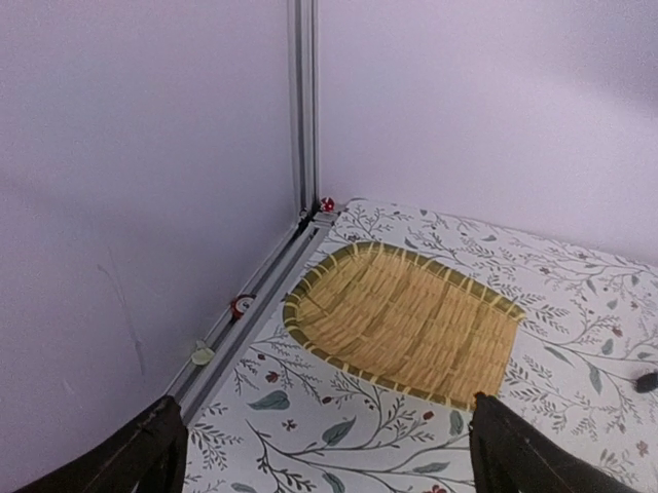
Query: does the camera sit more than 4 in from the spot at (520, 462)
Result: no
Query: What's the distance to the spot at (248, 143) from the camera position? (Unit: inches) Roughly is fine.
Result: 15 in
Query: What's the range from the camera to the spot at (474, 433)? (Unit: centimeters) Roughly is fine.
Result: 9 cm
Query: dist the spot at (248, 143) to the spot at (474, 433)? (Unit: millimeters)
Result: 367 mm
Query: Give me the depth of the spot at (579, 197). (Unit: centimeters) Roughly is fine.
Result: 41 cm
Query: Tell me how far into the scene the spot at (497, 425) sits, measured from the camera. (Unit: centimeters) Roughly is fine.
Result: 8 cm
